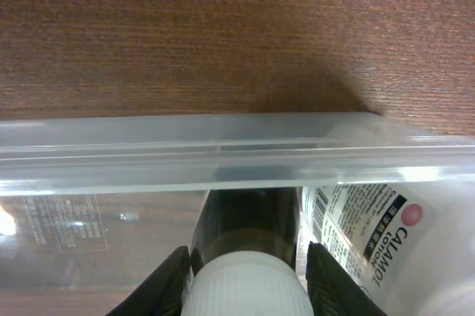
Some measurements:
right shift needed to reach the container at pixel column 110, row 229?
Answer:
no
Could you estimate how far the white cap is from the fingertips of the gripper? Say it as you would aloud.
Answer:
three centimetres
